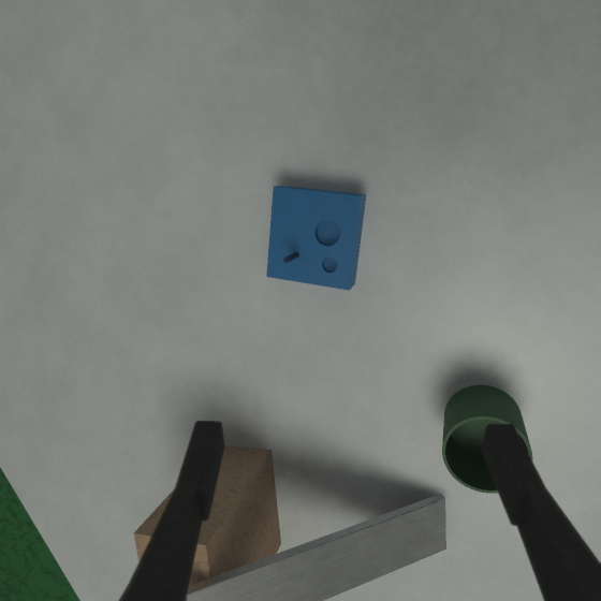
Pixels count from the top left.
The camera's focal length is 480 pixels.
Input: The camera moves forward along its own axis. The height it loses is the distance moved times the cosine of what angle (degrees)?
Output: 22 degrees
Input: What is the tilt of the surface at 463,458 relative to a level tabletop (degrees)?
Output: 90 degrees
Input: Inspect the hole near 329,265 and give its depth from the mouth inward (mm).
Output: 6 millimeters
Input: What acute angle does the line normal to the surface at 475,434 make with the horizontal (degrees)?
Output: 90 degrees
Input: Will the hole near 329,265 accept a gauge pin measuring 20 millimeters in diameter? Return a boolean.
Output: False
